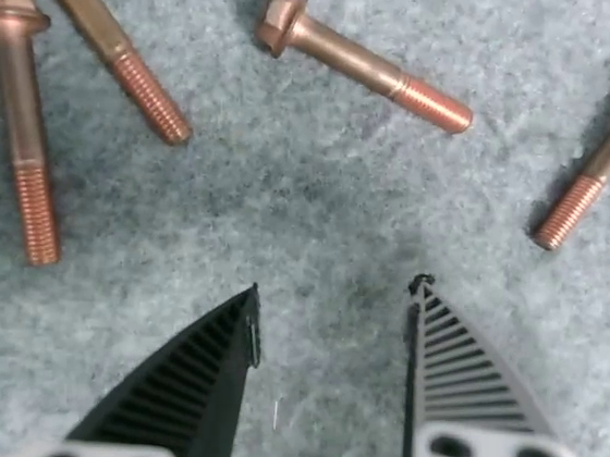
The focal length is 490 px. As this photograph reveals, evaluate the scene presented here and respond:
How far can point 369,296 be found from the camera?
0.163m

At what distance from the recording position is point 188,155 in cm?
14.8

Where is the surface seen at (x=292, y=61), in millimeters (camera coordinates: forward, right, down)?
(153, -4, -52)

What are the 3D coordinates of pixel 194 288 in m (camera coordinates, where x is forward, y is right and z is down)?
(0.150, -0.034, 0.019)

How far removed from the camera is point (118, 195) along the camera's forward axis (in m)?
0.144

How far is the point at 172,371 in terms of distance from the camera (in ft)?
0.319

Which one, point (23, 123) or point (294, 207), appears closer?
point (23, 123)

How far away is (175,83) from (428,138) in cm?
8.3

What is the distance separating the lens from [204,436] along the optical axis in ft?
0.280

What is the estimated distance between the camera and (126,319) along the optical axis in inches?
5.75

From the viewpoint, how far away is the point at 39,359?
0.463 feet

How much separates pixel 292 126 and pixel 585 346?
13.3cm

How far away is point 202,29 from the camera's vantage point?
14.7 cm

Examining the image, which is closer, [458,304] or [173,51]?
[173,51]

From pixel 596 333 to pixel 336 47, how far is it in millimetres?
139

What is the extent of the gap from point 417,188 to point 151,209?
3.38 inches

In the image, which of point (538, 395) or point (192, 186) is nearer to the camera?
point (192, 186)

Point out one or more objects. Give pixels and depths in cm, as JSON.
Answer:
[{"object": "grey tabletop", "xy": [301, 207], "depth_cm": 15.6}]
